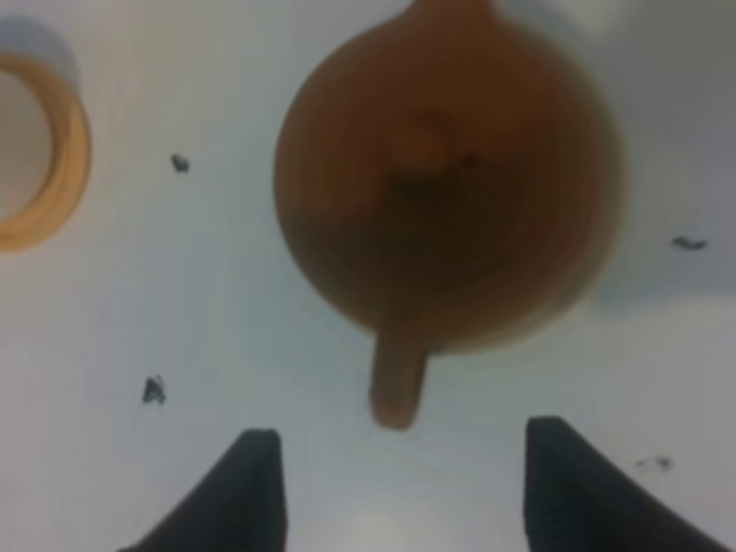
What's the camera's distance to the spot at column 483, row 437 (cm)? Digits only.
22.8

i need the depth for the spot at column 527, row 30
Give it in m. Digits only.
0.222

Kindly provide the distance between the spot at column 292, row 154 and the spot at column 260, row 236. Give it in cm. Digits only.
6.9

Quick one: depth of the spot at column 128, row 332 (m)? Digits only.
0.251

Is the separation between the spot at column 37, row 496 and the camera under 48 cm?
yes

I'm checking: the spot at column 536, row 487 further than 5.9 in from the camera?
no

